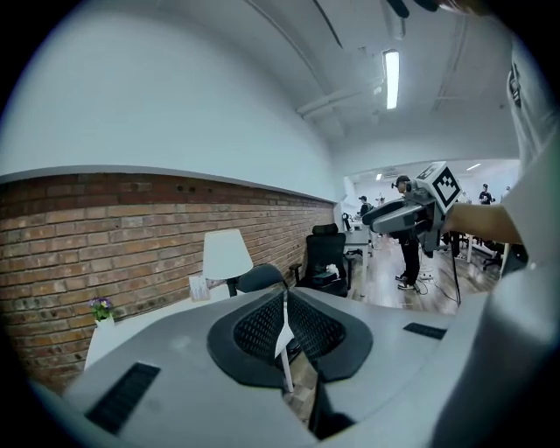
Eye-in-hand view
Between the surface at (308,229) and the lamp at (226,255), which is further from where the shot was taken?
The surface at (308,229).
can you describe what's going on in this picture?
this is a wide fisheye view from a gripper inside a bright indoor space with a brick and white wall. there's a white lampshade and a small pot of flowers along the wall, with black office chairs further back. on the right, a person in dark clothes stands in the background, and another device with a black and white square marker is visible closer up.
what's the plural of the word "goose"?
the plural of "goose" is "geese".
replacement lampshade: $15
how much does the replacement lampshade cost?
the replacement lampshade costs $15.
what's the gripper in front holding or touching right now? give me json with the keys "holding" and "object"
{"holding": true, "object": "thin white pointed item"}
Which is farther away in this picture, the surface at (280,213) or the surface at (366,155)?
The surface at (366,155).
